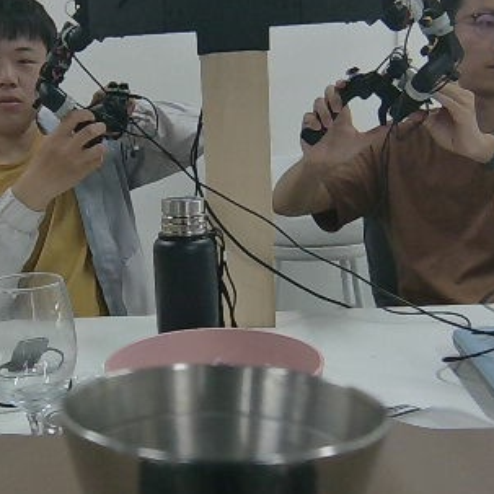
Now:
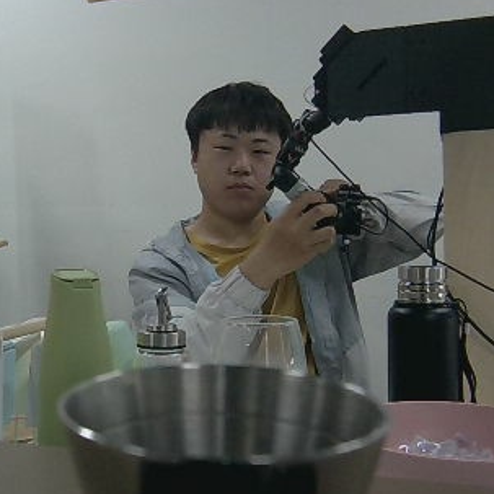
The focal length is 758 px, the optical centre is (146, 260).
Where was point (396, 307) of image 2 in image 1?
[161, 240]
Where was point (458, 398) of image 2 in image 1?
[219, 321]
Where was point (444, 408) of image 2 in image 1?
[207, 334]
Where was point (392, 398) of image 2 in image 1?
[159, 326]
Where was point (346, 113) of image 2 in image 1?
[107, 31]
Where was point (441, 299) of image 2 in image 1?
[200, 230]
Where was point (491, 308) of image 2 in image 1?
[246, 225]
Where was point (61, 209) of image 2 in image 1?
out of view
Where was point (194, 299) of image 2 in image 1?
out of view
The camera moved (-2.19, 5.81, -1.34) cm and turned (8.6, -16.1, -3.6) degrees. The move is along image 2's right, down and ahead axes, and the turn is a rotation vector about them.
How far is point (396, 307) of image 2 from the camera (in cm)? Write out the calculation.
Match in image 1: (161, 240)
Lens distortion: small
With the camera's turn undone = (161, 240) rotated by (-8.6, 16.1, 3.6) degrees = (380, 365)
Disparity in y = 365 - 307 = 58 px
Pixels from centre = 365 - 260 = 105 px
Depth = (focal length × move down - pixels from centre × move ahead) / disparity = (758 × 5.81 - 105 × (-1.34)) / 58 = (4403.98 - (-140.7)) / 58 = 4544.68 / 58 = 78.4 cm
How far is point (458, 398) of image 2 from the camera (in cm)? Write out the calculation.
Match in image 1: (219, 321)
Lens distortion: small
With the camera's turn undone = (219, 321) rotated by (-8.6, 16.1, 3.6) degrees = (443, 459)
Disparity in y = 459 - 398 = 61 px
Pixels from centre = 459 - 260 = 199 px
Depth = (focal length × move down - pixels from centre × move ahead) / disparity = (758 × 5.81 - 199 × (-1.34)) / 61 = (4403.98 - (-266.66)) / 61 = 4670.64 / 61 = 76.6 cm
